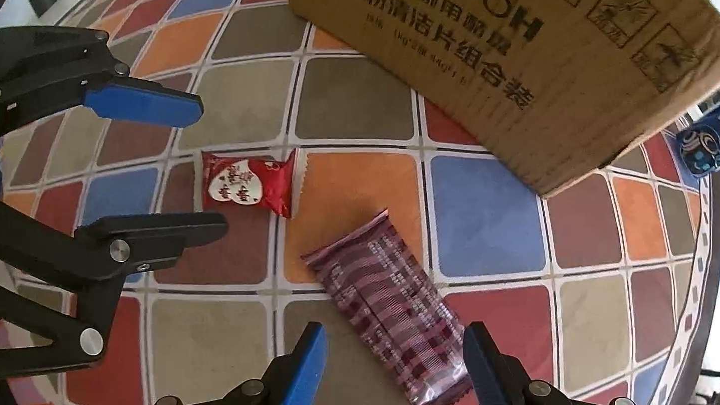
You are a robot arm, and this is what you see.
(1) What's the as-the-crow-flies distance from the red snack at pixel 245,186 to the purple snack at pixel 391,306 (cm)?
Solution: 8.5
(2) With the gripper opened to 2 centimetres, will the purple snack at pixel 391,306 fit between the fingers? True or false?
Solution: false
